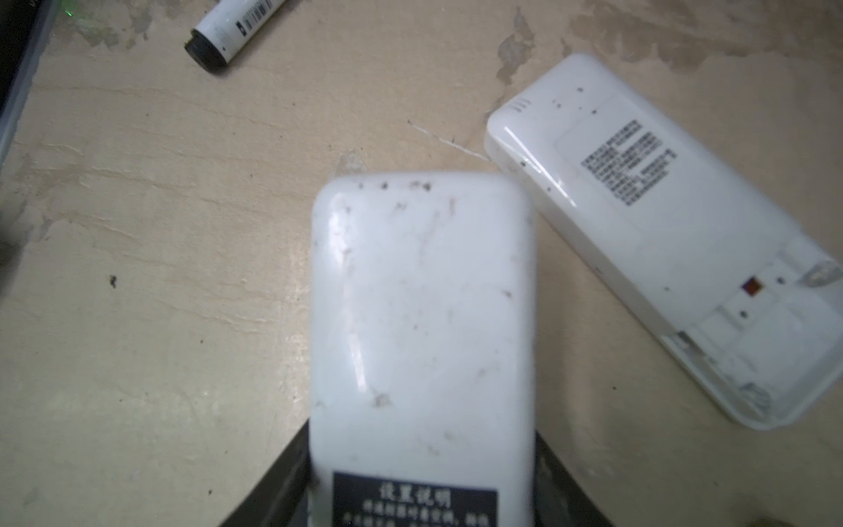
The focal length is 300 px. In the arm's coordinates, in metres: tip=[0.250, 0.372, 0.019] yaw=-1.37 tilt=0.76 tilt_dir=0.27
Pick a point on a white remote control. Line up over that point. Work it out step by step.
White remote control: at (422, 319)
Where the gripper would land: (413, 429)
Gap right in the image ≈ 0.005 m
Gap up in the image ≈ 0.029 m
Image right, in the arm's axes = (cos(yaw), sin(yaw)) = (cos(-1.37), sin(-1.37)) = (0.199, -0.980)
Image up, in the arm's axes = (-sin(yaw), cos(yaw)) = (0.980, 0.199)
Move = gap right × image right + gap up × image up = 0.005 × (0.199, -0.980) + 0.029 × (0.980, 0.199) = (0.029, 0.001) m
New position = tip + move = (0.250, 0.372) + (0.029, 0.001) = (0.279, 0.373) m
Distance to move = √(0.029² + 0.001²) = 0.029 m
Lined up before the move (within 0.02 m)? 0.029 ≥ 0.02, so no
